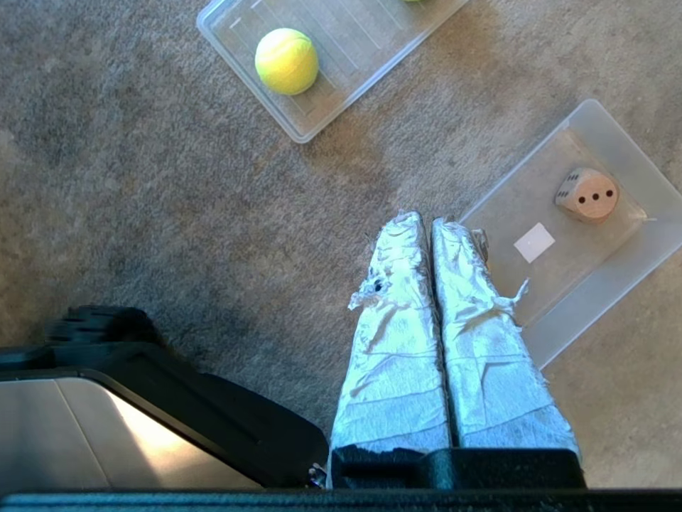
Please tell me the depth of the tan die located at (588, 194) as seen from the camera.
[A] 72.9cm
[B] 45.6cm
B
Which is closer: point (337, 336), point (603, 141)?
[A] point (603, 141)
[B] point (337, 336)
A
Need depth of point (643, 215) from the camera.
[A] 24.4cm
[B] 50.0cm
B
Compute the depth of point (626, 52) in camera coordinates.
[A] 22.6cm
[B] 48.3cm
B
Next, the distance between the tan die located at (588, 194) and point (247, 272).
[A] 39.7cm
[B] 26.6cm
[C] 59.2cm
A
